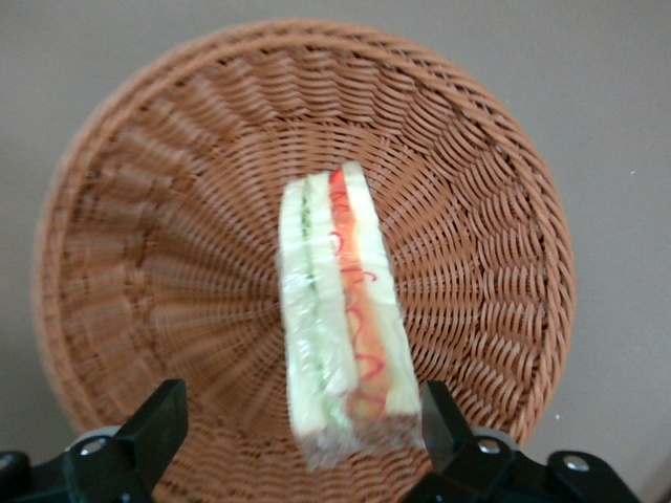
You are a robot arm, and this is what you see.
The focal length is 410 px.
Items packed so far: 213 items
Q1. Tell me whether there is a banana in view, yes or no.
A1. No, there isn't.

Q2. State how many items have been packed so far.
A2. 213 items

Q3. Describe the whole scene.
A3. A round brown wicker basket sits on a plain gray surface with a wrapped sandwich lying inside it. Two black gripper fingers reach in from the bottom edge of the view.

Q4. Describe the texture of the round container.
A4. It has a woven wicker texture, with strands radiating out from the center to a braided rim.

Q5. From the camera, how far is the sandwich at (x=338, y=326) (m)? Just the number.
A5. 0.165

Q6. What is the distance between the camera and the spot at pixel (x=297, y=412) (m)? Just the number.
A6. 0.158

Q7. How far away does the basket at (x=158, y=210) sit from the point where this was shot (m)? Just the number.
A7. 0.252

Q8. depth of the spot at pixel (x=283, y=121)
Use m. Just the number.
A8. 0.246

